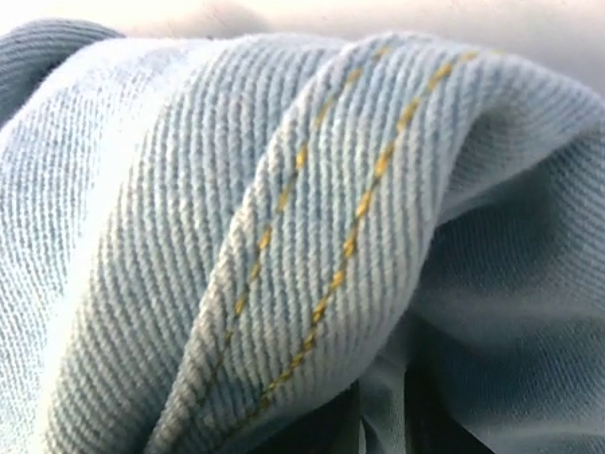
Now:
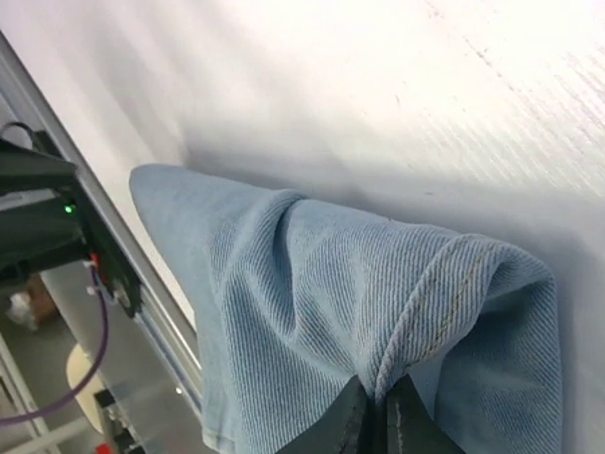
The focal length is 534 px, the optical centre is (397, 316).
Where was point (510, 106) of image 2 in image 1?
out of view
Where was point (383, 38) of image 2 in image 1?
out of view
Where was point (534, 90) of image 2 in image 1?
out of view
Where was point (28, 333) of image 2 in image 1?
out of view
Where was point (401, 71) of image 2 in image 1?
out of view
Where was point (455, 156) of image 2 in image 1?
out of view
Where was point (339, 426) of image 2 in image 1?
on the gripper
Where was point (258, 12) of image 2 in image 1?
out of view
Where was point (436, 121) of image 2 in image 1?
out of view
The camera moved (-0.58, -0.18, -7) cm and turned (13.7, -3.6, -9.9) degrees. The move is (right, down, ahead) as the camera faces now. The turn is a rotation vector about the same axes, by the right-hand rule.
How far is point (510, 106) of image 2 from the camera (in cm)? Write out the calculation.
Match in image 1: out of view, so can't triangulate
Depth ≈ 13.1 cm
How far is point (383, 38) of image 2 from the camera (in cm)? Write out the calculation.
Match in image 1: out of view, so can't triangulate
Depth ≈ 15.1 cm
